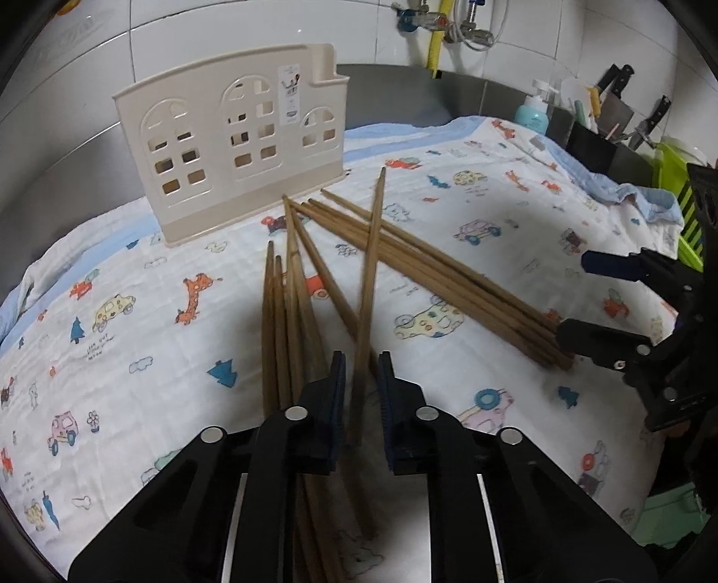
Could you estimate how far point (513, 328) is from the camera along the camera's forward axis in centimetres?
15.4

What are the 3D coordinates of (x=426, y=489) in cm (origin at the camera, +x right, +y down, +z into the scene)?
(3.0, 9.3, 10.1)

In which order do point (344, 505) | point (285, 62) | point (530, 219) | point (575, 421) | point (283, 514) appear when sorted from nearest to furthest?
point (283, 514) < point (344, 505) < point (575, 421) < point (285, 62) < point (530, 219)

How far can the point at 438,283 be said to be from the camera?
0.174m

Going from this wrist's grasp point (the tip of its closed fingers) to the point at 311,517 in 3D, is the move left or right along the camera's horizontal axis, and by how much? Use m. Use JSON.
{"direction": "left", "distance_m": 0.022}

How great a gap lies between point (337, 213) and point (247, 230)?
75 mm

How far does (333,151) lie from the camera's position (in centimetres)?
23.4

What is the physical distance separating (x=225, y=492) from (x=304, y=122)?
23.2cm

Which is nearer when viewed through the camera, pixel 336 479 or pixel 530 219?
pixel 336 479

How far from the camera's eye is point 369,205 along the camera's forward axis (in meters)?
0.237

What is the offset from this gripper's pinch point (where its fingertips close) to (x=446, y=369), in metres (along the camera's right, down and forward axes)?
(0.047, 0.009, 0.012)

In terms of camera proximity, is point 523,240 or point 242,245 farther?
point 523,240

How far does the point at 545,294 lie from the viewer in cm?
18.1

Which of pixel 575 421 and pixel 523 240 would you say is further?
pixel 523 240

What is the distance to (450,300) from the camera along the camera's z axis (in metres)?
0.169

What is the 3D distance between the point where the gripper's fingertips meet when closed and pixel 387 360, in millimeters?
21

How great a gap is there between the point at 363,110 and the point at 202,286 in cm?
33.1

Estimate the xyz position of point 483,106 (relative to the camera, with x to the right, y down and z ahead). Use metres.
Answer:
(0.274, -0.417, 0.480)

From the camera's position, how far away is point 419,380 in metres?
0.138

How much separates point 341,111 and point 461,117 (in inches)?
14.30

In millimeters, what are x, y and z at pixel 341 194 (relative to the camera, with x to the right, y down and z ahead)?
(-19, -89, 247)

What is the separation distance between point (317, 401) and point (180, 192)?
0.189m

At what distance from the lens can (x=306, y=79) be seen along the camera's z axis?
0.158m

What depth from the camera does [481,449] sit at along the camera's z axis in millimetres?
67

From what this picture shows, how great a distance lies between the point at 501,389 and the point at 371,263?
4.51 inches

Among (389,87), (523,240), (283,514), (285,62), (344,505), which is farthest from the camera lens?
(389,87)

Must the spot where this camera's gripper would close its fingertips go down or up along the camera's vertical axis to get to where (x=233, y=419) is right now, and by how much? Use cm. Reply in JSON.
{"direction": "down", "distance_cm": 3.1}
